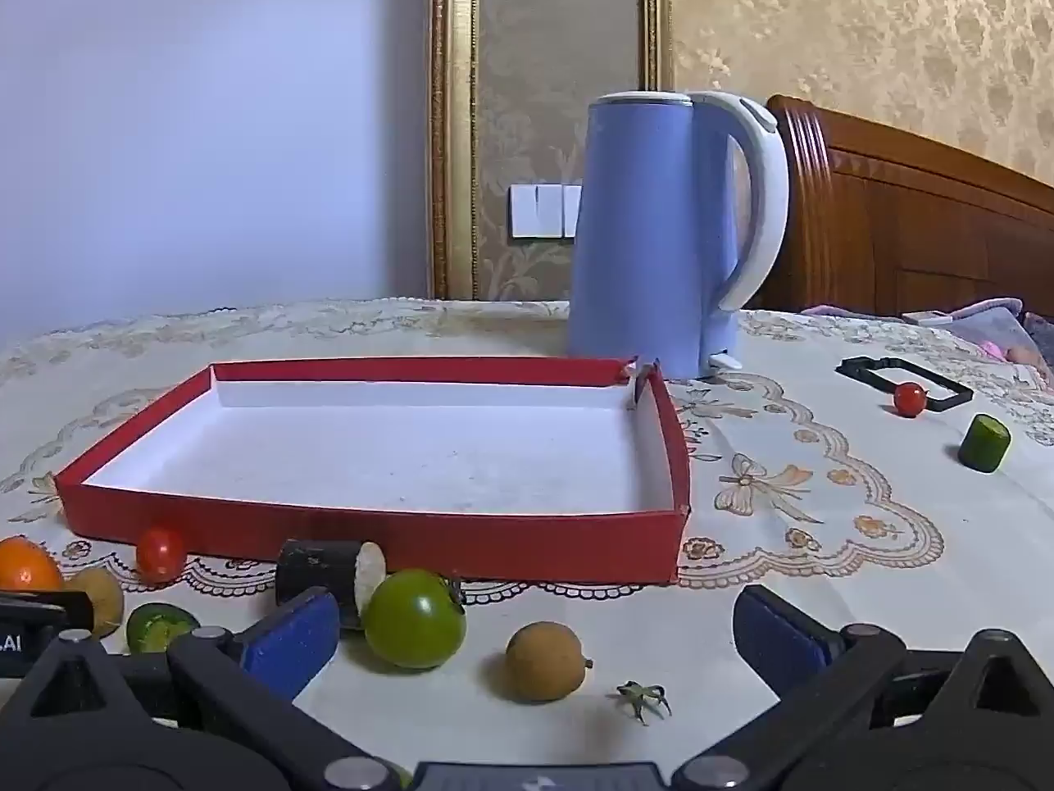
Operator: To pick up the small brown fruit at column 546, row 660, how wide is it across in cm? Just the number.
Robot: 2.5
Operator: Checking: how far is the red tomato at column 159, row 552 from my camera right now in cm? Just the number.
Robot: 23.0
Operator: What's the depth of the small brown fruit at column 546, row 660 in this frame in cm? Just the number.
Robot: 18.6
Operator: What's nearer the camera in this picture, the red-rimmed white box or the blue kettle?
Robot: red-rimmed white box
